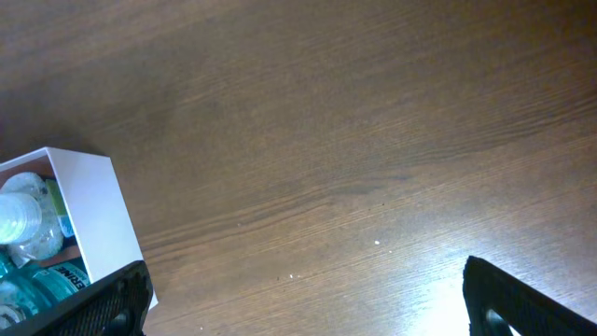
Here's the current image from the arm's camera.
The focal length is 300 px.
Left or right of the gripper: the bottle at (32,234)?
left
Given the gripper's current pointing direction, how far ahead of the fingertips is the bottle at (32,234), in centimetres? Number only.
13.7
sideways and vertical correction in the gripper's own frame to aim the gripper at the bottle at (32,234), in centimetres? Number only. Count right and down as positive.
(-22.7, 8.9)
